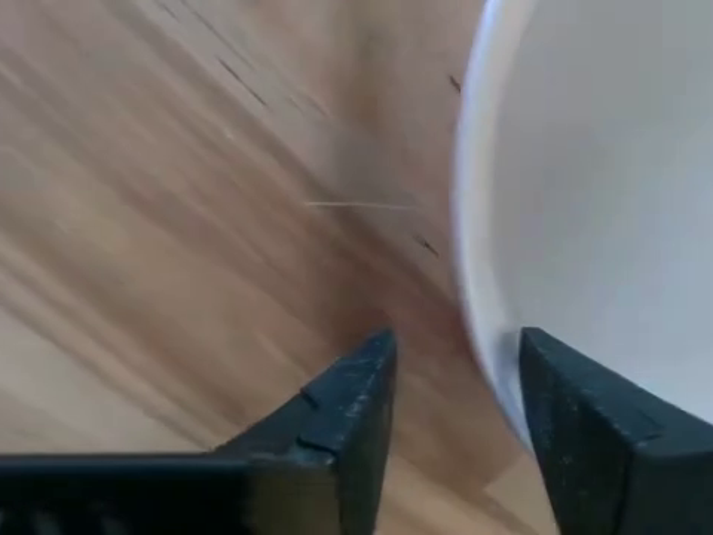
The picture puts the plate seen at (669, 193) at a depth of 9.8 cm.
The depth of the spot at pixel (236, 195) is 9.9 cm.
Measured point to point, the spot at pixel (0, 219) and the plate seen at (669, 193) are 13.5 cm apart.
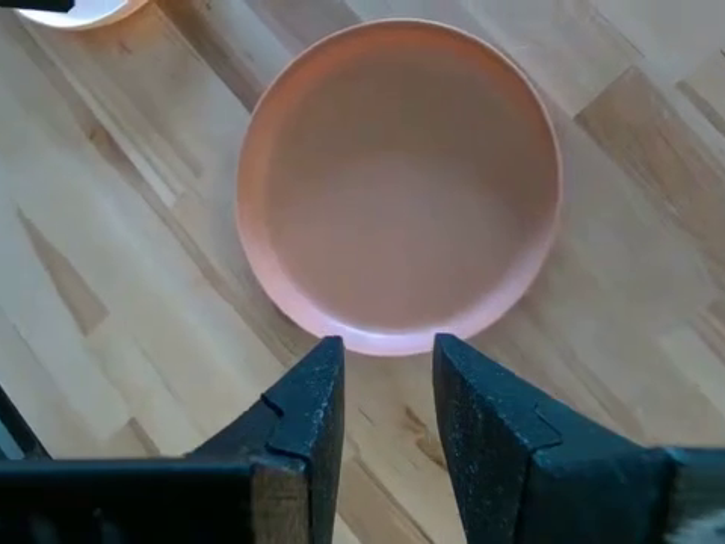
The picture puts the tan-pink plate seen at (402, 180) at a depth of 29.2 cm.
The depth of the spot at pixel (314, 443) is 6.2 cm.
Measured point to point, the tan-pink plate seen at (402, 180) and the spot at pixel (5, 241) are 32.4 cm apart.
